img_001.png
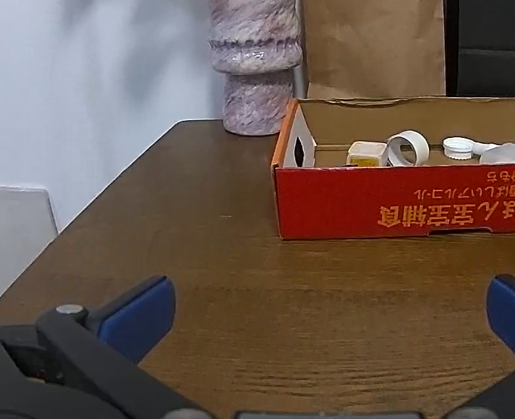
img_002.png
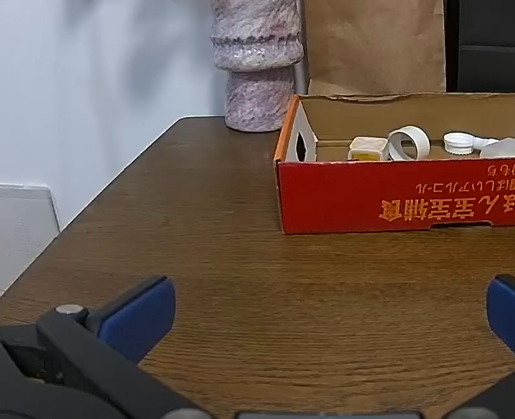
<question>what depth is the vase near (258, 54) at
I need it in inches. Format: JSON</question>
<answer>{"result_in": 25.9}</answer>
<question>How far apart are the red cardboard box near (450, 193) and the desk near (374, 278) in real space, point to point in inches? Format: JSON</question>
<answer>{"result_in": 4.2}</answer>
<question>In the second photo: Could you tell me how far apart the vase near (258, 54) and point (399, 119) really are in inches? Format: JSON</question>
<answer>{"result_in": 8.5}</answer>
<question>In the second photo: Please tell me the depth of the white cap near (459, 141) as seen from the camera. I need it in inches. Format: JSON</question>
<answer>{"result_in": 23.0}</answer>
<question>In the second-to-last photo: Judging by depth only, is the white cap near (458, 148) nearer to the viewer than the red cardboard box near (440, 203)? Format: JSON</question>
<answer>{"result": false}</answer>
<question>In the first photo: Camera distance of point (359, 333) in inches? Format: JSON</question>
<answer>{"result_in": 13.0}</answer>
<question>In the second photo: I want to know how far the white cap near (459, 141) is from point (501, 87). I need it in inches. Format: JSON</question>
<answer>{"result_in": 4.8}</answer>
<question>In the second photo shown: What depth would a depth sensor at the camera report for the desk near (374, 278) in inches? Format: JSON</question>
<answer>{"result_in": 15.1}</answer>
